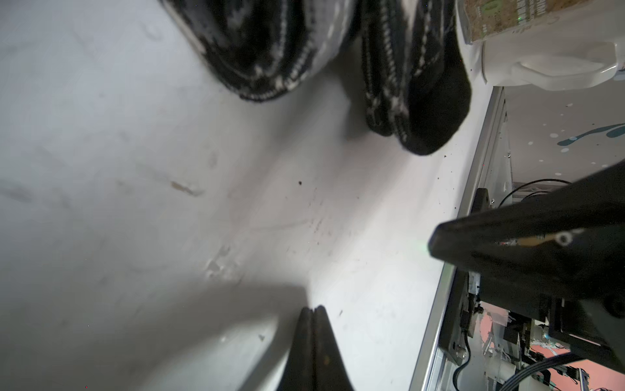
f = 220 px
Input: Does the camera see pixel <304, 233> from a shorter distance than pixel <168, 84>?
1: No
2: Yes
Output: 1
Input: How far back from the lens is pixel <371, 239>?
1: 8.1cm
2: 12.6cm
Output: 2
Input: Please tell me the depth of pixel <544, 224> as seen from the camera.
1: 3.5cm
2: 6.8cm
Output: 2
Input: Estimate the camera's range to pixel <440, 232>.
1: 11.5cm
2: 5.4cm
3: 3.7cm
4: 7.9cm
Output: 4
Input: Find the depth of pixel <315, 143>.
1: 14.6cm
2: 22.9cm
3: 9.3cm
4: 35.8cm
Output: 3
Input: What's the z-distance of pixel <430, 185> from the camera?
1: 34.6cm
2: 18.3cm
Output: 2
